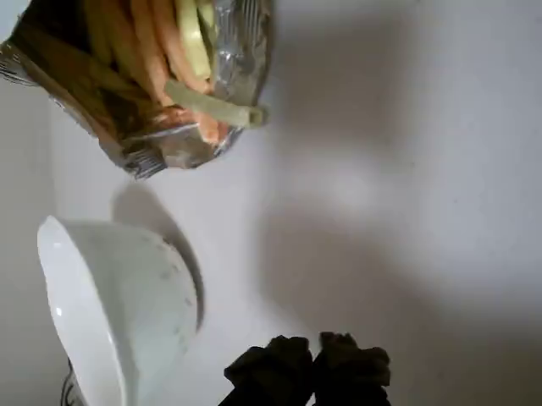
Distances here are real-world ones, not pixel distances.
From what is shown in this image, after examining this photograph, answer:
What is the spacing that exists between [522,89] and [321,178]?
8.1cm

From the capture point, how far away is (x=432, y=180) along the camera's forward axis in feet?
0.440

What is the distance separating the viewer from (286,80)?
0.536 ft

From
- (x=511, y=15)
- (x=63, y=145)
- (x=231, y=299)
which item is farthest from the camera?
(x=63, y=145)

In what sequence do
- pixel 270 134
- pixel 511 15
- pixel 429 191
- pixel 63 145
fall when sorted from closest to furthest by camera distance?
pixel 511 15 < pixel 429 191 < pixel 270 134 < pixel 63 145

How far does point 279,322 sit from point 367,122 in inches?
4.11

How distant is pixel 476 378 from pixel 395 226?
6.1cm

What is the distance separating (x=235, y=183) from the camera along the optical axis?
19.9 centimetres

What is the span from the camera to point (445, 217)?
0.440 feet

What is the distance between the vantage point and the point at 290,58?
160 millimetres

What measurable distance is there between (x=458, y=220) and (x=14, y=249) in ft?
1.734

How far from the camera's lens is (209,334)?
0.253 m

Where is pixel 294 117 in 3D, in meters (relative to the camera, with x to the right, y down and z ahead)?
(-0.004, -0.030, 0.166)

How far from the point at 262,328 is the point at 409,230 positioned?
0.103 metres

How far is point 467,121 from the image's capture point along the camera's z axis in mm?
121

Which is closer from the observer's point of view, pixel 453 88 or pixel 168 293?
pixel 453 88

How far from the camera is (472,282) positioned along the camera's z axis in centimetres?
13.3

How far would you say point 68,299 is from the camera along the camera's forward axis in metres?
0.247

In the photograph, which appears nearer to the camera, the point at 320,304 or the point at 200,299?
the point at 320,304

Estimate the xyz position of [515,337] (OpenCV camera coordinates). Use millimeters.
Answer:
(66, 43, 125)

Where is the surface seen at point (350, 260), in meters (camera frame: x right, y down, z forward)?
(0.016, 0.022, 0.165)

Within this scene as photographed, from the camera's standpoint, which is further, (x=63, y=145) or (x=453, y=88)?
(x=63, y=145)

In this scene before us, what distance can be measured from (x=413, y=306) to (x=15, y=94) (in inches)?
18.69
